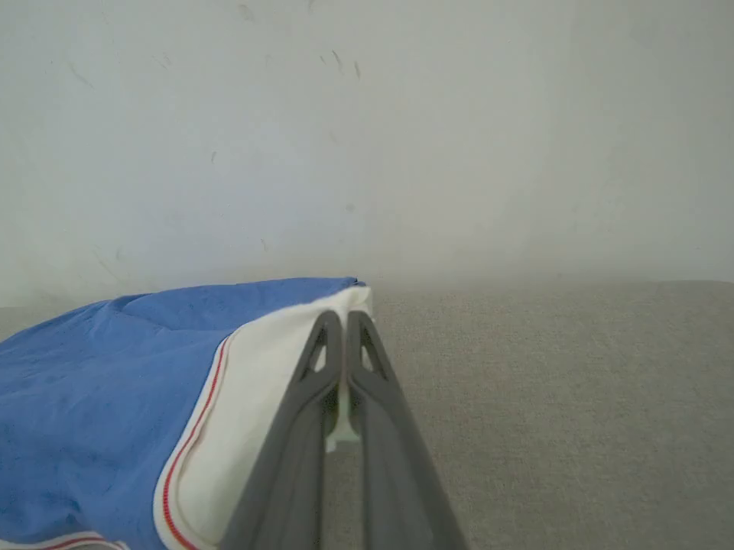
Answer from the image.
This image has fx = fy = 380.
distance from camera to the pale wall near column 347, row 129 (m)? 0.397
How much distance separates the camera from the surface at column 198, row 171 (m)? 0.433
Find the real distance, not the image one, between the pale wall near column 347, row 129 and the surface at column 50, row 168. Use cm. 37.7
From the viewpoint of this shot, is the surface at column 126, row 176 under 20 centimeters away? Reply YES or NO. NO
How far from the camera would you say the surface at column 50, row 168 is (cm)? 43.5
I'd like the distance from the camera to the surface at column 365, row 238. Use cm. 48.9
